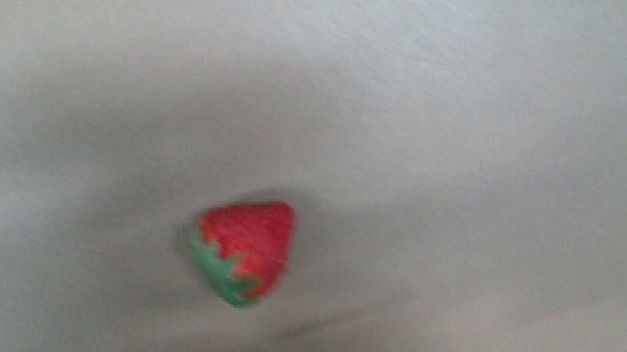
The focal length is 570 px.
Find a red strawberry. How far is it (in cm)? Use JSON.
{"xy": [240, 243], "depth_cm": 18.5}
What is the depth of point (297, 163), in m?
0.195
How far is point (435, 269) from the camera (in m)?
0.209
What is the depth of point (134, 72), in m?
0.184
